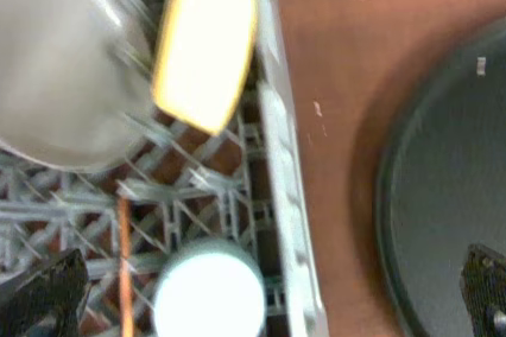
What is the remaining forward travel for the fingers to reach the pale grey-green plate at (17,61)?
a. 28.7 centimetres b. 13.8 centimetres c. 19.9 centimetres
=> c.
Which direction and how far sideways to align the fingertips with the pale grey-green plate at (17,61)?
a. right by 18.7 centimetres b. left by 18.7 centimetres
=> b.
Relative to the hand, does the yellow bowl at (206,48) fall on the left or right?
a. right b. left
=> b.
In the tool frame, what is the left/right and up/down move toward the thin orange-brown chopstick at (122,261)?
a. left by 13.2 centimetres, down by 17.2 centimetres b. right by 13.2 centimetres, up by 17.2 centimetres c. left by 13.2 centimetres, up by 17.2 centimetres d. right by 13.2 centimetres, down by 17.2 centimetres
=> a.
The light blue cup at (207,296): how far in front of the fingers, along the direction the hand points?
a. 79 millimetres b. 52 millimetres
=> a.
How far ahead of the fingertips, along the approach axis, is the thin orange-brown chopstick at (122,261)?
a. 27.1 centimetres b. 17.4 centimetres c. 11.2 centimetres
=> b.
